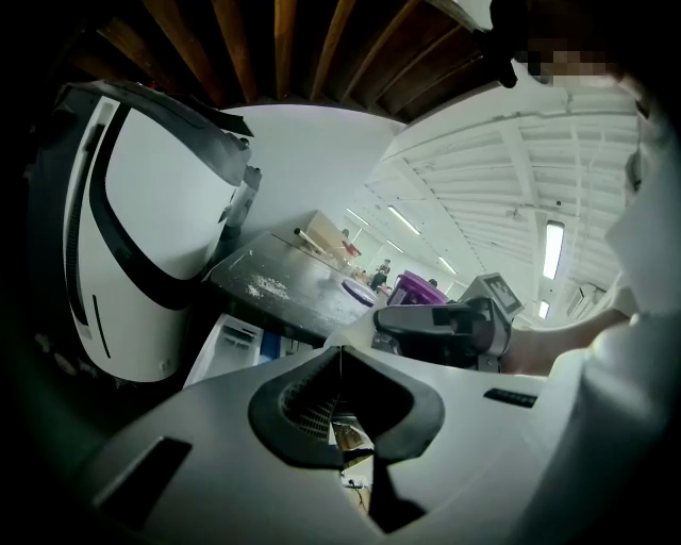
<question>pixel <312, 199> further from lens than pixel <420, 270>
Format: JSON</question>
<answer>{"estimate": false}</answer>
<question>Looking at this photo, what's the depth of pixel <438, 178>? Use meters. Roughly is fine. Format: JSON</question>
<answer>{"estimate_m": 2.0}</answer>
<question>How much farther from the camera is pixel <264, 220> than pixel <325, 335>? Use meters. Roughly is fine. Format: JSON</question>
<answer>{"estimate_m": 1.2}</answer>
